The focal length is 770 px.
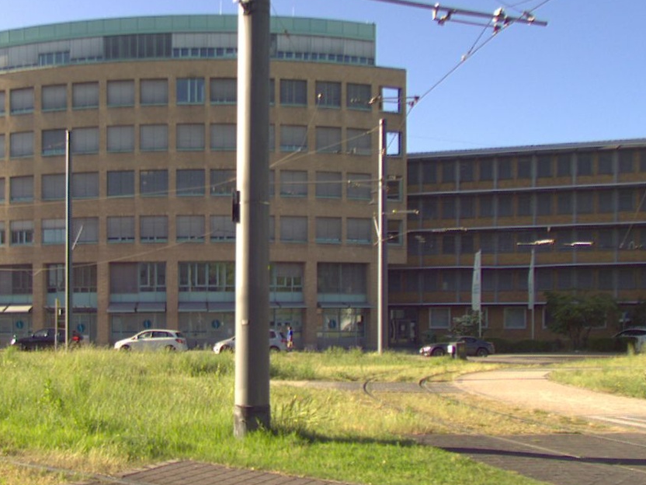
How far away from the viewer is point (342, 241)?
63708mm

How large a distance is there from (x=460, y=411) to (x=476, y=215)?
191 ft

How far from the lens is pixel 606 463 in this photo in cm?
856

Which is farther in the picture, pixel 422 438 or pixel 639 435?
pixel 639 435

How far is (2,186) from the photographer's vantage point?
60594mm

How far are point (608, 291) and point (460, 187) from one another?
47.1ft

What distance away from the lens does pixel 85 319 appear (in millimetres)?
59283

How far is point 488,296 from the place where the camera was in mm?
70226

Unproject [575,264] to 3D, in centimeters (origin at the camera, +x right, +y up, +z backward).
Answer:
(1973, -199, -6841)

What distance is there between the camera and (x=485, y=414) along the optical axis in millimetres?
13346

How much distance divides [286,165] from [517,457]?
180 ft

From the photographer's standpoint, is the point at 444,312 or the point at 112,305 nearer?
the point at 112,305

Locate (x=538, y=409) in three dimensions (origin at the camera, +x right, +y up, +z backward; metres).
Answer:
(3.59, -2.79, -14.12)

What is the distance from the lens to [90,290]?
59.5 metres

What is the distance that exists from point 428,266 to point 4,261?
3626 centimetres

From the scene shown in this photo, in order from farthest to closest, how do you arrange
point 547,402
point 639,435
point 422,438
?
point 547,402, point 639,435, point 422,438

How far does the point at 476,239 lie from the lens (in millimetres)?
70788

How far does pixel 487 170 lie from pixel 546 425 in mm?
60476

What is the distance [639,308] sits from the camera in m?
65.6

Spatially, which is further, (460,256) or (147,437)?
(460,256)

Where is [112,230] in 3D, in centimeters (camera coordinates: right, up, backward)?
(-1645, 108, -5951)

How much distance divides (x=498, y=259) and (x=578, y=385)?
51889 millimetres

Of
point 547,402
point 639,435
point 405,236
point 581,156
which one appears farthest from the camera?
point 581,156
